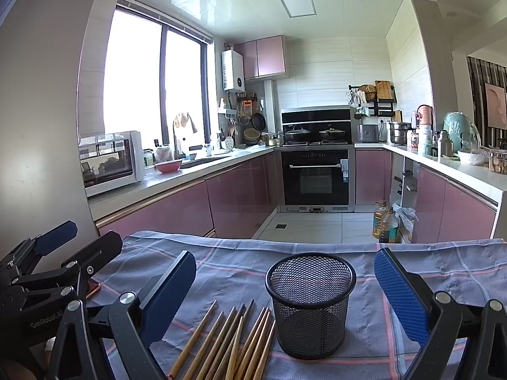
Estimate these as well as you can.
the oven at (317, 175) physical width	0.860 meters
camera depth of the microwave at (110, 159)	0.728 meters
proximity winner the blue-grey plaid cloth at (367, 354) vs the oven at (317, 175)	the blue-grey plaid cloth
